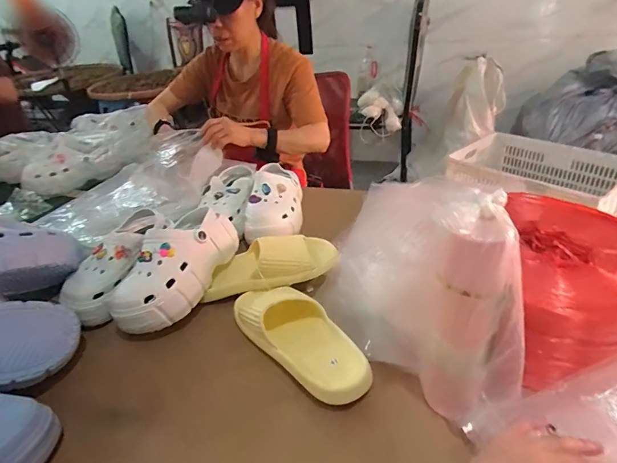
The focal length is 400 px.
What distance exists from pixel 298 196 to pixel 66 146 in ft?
2.386

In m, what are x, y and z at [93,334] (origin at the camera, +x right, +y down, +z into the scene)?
(-0.343, 0.164, 0.638)

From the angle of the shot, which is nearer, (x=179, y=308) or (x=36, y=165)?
(x=179, y=308)

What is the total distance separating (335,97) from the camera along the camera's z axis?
1.394m

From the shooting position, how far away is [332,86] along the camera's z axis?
139.8 centimetres

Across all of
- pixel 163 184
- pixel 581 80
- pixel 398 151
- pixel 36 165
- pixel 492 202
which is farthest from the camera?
pixel 398 151

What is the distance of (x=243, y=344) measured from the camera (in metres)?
0.557

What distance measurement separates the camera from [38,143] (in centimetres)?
116.5

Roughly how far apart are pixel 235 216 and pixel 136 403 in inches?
15.61

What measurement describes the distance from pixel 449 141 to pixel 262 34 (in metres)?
1.265

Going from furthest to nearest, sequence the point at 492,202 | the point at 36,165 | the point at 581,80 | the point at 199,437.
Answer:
the point at 581,80 > the point at 36,165 > the point at 199,437 > the point at 492,202

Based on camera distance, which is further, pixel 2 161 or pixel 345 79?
pixel 345 79

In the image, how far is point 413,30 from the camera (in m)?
1.909

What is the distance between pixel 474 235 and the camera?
34.8cm

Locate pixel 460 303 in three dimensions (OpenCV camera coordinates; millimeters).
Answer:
(145, 68, 381)

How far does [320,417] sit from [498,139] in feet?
5.646

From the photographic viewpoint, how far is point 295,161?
1.231 meters

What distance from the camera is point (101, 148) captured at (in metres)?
1.133

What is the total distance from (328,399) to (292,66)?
2.779ft

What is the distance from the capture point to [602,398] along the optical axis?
423 millimetres

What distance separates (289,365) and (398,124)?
5.945 ft

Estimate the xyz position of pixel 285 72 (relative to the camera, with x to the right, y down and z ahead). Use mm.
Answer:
(-61, -422, 1058)

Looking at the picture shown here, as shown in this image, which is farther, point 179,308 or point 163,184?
point 163,184
